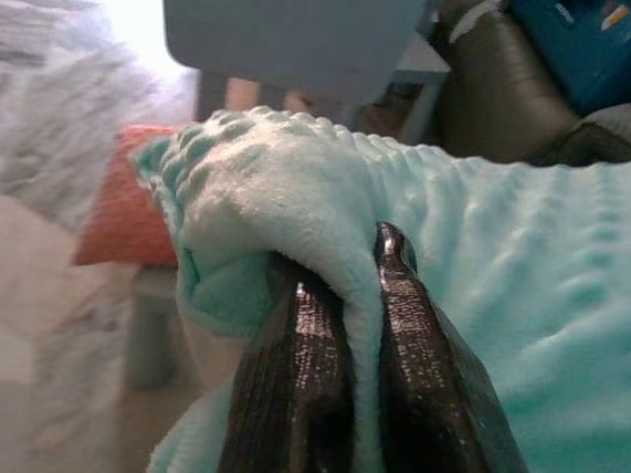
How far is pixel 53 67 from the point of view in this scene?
1188 millimetres

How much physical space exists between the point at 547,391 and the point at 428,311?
1.77 inches

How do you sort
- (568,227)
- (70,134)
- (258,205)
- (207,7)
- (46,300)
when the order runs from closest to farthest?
(258,205) < (568,227) < (207,7) < (46,300) < (70,134)

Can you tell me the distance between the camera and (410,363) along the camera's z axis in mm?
61

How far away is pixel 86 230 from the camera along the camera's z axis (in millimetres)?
552

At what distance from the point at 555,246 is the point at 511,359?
5.2 cm

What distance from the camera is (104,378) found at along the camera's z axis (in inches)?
30.26

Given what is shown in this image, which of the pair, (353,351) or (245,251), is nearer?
(353,351)

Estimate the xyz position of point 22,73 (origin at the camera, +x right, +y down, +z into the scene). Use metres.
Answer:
(-0.761, -0.424, 1.143)

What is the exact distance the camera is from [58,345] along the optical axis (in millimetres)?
784

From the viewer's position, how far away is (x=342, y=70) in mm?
610

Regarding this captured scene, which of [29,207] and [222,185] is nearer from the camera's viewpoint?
[222,185]

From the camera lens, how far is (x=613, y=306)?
0.109 m

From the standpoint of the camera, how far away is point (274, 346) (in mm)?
64

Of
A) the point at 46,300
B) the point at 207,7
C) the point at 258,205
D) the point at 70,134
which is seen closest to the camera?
the point at 258,205

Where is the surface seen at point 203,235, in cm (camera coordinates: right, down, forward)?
(-2.4, 0.0, 9.8)

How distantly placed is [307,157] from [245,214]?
0.023 meters

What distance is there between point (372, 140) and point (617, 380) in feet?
0.335

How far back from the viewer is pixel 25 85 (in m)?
1.119

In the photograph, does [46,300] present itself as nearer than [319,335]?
No

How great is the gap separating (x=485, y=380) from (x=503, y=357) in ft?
0.125

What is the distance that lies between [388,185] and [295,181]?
5.4 centimetres

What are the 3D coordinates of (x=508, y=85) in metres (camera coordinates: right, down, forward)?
(0.411, -0.321, 0.943)
